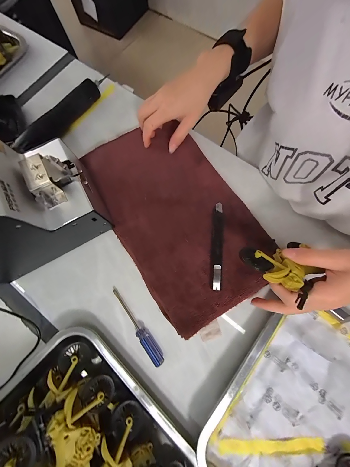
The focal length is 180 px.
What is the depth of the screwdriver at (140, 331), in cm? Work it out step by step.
Edge pixels: (113, 287), (162, 364)
Physical size across the view: about 13.2 cm
Size in the image = sqrt((162 - 113)^2 + (364 - 287)^2) = 91 px
Depth = focal length * physical size / size in the image = 180 * 13.2 / 91 = 26.1 cm
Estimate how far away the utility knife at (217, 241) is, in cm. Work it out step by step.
Edge pixels: (218, 202), (215, 290)
Physical size across the view: about 13.4 cm
Size in the image = sqrt((218 - 215)^2 + (290 - 202)^2) = 88 px
Depth = focal length * physical size / size in the image = 180 * 13.4 / 88 = 27.4 cm
